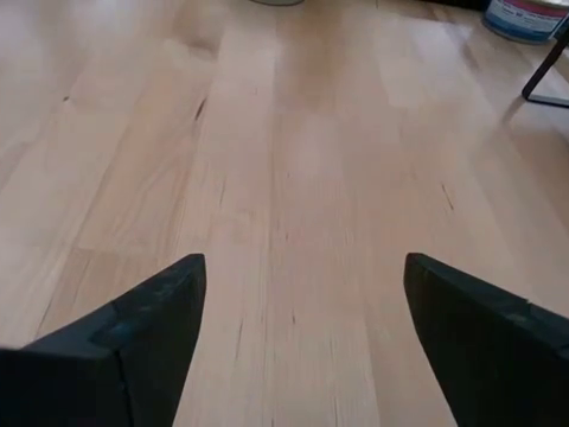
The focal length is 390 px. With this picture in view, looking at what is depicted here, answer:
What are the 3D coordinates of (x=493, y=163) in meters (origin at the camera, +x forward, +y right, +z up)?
(0.283, 0.150, 0.036)

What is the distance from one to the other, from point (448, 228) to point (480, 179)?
0.060 m

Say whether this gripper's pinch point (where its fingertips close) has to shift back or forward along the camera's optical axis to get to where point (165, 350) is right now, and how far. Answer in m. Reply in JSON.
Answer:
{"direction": "back", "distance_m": 0.033}

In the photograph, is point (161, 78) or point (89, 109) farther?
point (161, 78)

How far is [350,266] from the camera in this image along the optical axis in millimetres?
202

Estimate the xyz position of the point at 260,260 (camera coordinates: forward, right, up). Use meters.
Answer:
(0.194, -0.013, -0.024)

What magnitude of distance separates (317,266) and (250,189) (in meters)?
0.061

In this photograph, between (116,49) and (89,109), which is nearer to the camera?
(89,109)

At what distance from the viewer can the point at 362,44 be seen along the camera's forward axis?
37.7cm

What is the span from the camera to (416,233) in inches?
8.87

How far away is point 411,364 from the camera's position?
17.3 cm

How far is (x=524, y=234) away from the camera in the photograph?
0.240m

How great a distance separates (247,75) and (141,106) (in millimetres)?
90

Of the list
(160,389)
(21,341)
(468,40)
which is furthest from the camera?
(468,40)

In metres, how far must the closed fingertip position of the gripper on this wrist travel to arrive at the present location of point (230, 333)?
0.072

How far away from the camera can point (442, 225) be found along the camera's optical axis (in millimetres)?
233

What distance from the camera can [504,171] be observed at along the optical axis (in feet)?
0.915

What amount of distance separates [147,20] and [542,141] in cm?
35.0

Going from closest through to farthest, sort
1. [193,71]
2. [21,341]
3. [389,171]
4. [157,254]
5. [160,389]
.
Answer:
[160,389] < [21,341] < [157,254] < [389,171] < [193,71]

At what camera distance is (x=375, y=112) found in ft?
0.988

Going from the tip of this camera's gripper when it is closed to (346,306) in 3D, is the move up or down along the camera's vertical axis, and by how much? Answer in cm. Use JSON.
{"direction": "down", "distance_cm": 2.6}

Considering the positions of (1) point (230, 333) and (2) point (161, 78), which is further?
(2) point (161, 78)

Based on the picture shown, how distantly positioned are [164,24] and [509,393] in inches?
14.56

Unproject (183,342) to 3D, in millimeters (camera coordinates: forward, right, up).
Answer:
(87, -23, -29)

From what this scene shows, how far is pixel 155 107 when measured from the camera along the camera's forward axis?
10.26 inches

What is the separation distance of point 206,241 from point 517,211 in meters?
0.198

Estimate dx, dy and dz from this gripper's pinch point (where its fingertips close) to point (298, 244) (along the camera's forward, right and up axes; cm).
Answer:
(9.5, 0.2, 0.2)
